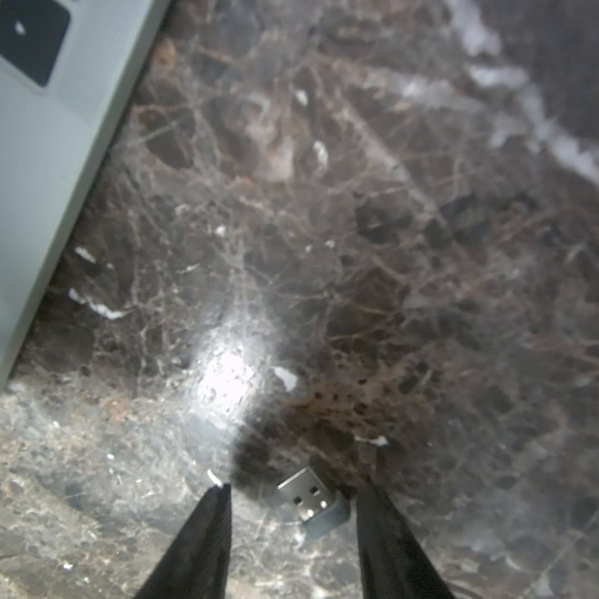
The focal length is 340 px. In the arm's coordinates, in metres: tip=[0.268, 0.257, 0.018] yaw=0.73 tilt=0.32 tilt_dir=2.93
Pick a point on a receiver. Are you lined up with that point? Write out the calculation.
Receiver: pixel (308, 500)
Where the gripper would land: (295, 485)
Offset right in the image ≈ 0.004 m
Offset up in the image ≈ -0.004 m
Image right, in the arm's axes = (cos(yaw), sin(yaw)) = (cos(0.73), sin(0.73)) = (0.745, 0.667)
Image up, in the arm's axes = (-sin(yaw), cos(yaw)) = (-0.667, 0.745)
Move = offset right × image right + offset up × image up = 0.004 × (0.745, 0.667) + (-0.004) × (-0.667, 0.745) = (0.006, 0.000) m
Target = tip + move = (0.268, 0.257) + (0.006, 0.000) = (0.274, 0.257) m
Length of the move = √(0.006² + 0.000²) = 0.006 m
Lined up (within 0.02 m)? 0.006 < 0.02, so yes
